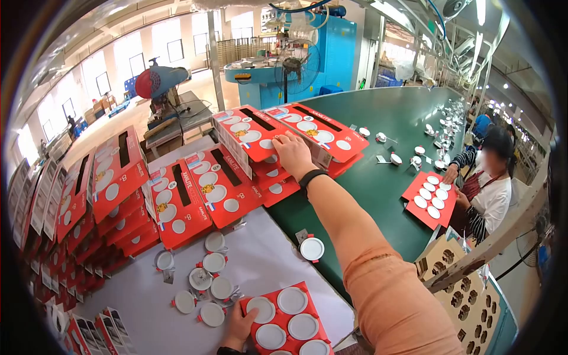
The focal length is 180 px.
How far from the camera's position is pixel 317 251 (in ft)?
1.683

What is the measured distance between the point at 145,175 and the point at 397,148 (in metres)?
1.289

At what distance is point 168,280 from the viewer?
0.454 m

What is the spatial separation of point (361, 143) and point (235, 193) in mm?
457

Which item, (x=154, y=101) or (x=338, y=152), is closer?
(x=338, y=152)

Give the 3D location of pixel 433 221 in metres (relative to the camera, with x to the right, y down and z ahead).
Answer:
(0.624, 0.161, 0.565)

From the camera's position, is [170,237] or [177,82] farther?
[177,82]

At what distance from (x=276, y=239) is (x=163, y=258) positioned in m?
0.409

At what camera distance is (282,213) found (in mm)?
644

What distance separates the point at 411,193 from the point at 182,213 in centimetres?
92.5

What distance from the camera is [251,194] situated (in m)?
0.570

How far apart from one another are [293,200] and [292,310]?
15.07 inches

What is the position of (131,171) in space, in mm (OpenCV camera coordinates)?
(-342, -25, 298)

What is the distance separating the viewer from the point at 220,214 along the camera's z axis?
51.6cm

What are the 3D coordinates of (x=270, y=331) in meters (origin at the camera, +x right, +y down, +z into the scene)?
(-0.034, 0.354, 0.326)

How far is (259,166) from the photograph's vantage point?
1.865 feet

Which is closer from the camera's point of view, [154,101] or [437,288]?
[437,288]

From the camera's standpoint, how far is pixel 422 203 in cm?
63.0

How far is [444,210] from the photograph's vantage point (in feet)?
1.910

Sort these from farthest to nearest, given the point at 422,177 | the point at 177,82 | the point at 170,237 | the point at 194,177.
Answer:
the point at 177,82 > the point at 422,177 > the point at 194,177 > the point at 170,237

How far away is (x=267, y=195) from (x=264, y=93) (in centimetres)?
204.5

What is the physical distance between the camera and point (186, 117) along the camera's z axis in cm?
125.4

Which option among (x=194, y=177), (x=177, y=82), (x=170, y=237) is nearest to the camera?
(x=170, y=237)
